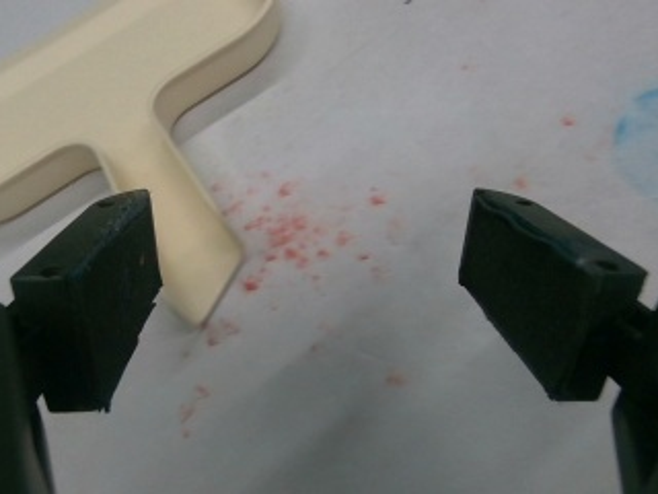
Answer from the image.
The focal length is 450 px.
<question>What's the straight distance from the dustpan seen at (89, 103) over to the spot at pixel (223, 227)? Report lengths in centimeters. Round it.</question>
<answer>10 cm</answer>
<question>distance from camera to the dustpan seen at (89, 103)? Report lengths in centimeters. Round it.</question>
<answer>19 cm</answer>
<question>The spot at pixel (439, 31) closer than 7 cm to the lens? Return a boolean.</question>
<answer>false</answer>
